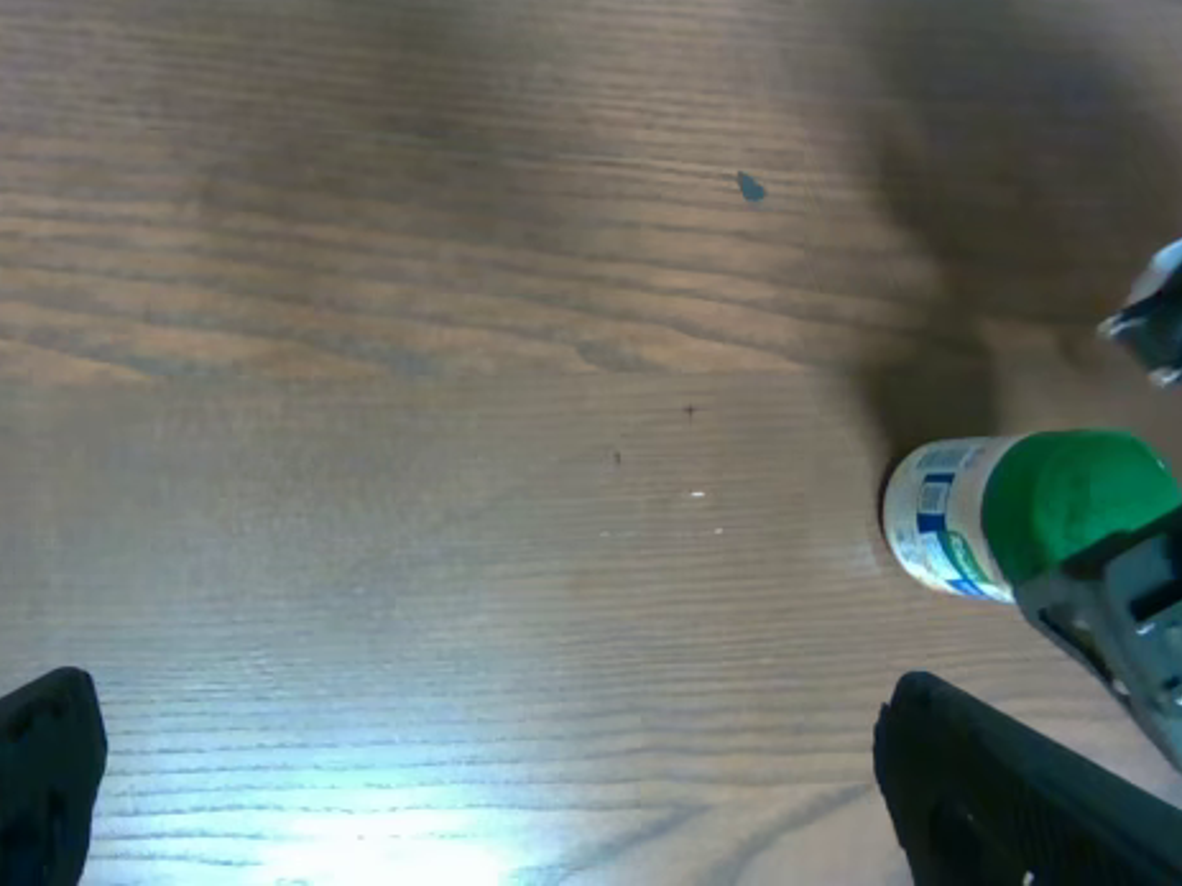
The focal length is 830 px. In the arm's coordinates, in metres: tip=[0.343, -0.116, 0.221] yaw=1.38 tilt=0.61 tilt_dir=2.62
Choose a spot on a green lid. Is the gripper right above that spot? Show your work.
Green lid: at (1081, 486)
Where the gripper would land: (349, 585)
Gap right in the image: about 0.242 m
Gap up in the image: about 0.038 m
Image right, in the arm's axes = (cos(yaw), sin(yaw)) = (cos(1.38), sin(1.38)) = (0.190, 0.982)
Image up, in the arm's axes = (-sin(yaw), cos(yaw)) = (-0.982, 0.190)
Move = gap right * image right + gap up * image up = 0.242 * (0.190, 0.982) + 0.038 * (-0.982, 0.190) = (0.009, 0.245) m
Goal = tip + move = (0.343, -0.116) + (0.009, 0.245) = (0.352, 0.129) m
Length of the move = sqrt(0.009^2 + 0.245^2) = 0.245 m
Lined up (within 0.02 m)? 0.245 >= 0.02, so no
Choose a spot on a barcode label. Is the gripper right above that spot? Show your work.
Barcode label: at (933, 491)
Where the gripper would land: (349, 585)
Gap right in the image: about 0.230 m
Gap up in the image: about 0.037 m
Image right, in the arm's axes = (cos(yaw), sin(yaw)) = (cos(1.38), sin(1.38)) = (0.190, 0.982)
Image up, in the arm's axes = (-sin(yaw), cos(yaw)) = (-0.982, 0.190)
Move = gap right * image right + gap up * image up = 0.230 * (0.190, 0.982) + 0.037 * (-0.982, 0.190) = (0.007, 0.233) m
Goal = tip + move = (0.343, -0.116) + (0.007, 0.233) = (0.350, 0.117) m
Length of the move = sqrt(0.007^2 + 0.233^2) = 0.233 m
Lined up (within 0.02 m)? 0.233 >= 0.02, so no
